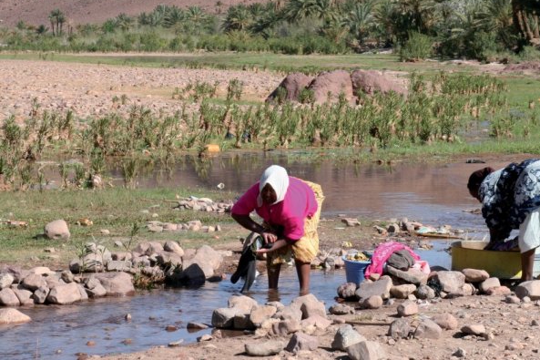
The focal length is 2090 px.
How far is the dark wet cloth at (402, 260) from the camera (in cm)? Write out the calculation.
Edge pixels: (390, 255), (414, 264)
Physical size ≈ 20.9 cm
Size in the image = √((414 - 390)² + (264 - 255)²) = 26 px
Distance = focal length × physical size / size in the image = 2090 × 20.9 / 26 = 1680.0 cm
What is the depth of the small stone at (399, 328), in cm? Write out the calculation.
Edge pixels: (388, 328), (410, 328)
Physical size ≈ 14.5 cm
Size in the image = 410 - 388 = 22 px
Distance = focal length × physical size / size in the image = 2090 × 14.5 / 22 = 1377.5 cm
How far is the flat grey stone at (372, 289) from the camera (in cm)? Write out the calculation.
Edge pixels: (356, 294), (393, 284)
Physical size ≈ 30.0 cm
Size in the image = √((393 - 356)² + (294 - 284)²) = 38 px
Distance = focal length × physical size / size in the image = 2090 × 30.0 / 38 = 1650.0 cm
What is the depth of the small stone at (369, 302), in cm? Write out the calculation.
Edge pixels: (359, 302), (383, 301)
Physical size ≈ 18.4 cm
Size in the image = √((383 - 359)² + (302 - 301)²) = 24 px
Distance = focal length × physical size / size in the image = 2090 × 18.4 / 24 = 1602.3 cm
